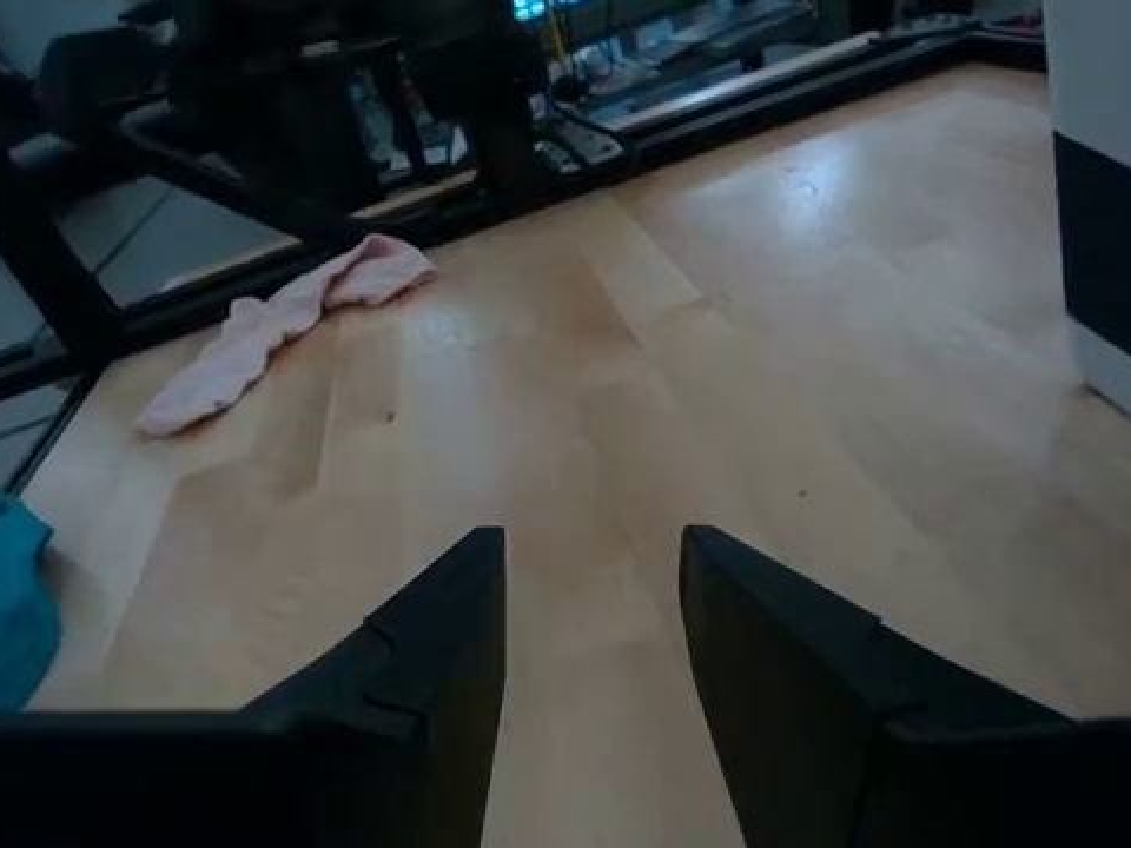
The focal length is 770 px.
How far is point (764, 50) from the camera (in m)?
2.425
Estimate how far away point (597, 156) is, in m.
0.595
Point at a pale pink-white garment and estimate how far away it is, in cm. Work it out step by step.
Pixel: (385, 267)
Edge pixels: (144, 409), (405, 244)
Size in pixels = √((405 - 144)² + (409 - 244)²) = 309 px
Actual size ≈ 21.3 cm
Depth = focal length · actual size / size in pixels = 770 · 21.3 / 309 = 53.1 cm
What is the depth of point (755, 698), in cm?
8.0
